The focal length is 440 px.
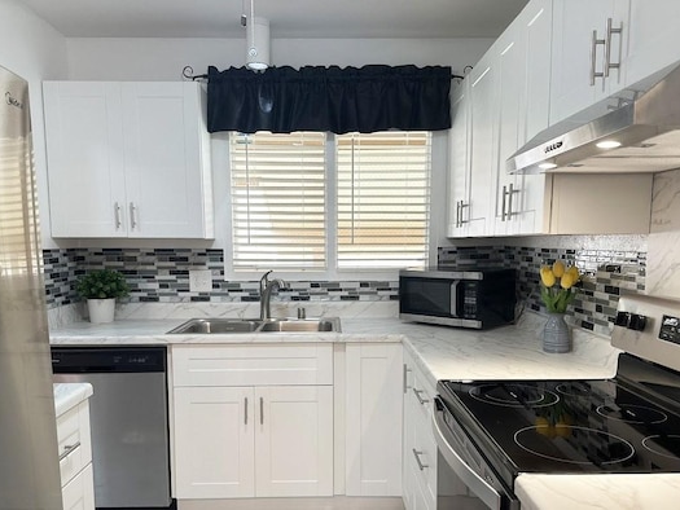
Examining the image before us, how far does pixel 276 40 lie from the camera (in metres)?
2.53

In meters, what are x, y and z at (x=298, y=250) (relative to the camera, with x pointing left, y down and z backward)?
(0.25, -0.03, -2.66)

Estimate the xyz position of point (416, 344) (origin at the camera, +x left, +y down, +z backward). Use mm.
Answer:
(-338, 399, -1953)

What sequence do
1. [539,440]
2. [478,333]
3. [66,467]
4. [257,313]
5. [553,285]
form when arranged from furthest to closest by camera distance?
[257,313], [478,333], [553,285], [66,467], [539,440]

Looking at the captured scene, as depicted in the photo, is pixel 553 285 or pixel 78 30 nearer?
pixel 553 285

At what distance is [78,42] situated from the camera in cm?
253

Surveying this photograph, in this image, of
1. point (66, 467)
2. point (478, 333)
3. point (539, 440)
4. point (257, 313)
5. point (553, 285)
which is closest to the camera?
point (539, 440)

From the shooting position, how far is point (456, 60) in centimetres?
256

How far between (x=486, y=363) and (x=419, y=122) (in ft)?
4.58

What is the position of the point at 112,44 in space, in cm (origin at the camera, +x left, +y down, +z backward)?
(131, -121, -254)

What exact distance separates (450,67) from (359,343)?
5.26ft

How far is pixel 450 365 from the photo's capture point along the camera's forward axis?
1.63 meters

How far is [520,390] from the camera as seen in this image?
4.56ft

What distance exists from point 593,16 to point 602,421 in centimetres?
106

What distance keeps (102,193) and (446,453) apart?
2109 mm

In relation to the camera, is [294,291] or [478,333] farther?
[294,291]

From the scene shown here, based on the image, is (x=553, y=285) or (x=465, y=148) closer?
(x=553, y=285)

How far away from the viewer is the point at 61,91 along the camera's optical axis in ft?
7.53

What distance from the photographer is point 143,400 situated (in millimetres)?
2100

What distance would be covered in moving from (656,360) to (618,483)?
2.09ft

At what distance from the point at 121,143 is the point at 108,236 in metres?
0.50

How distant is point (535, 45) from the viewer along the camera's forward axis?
147cm

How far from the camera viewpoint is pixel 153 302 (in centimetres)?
263
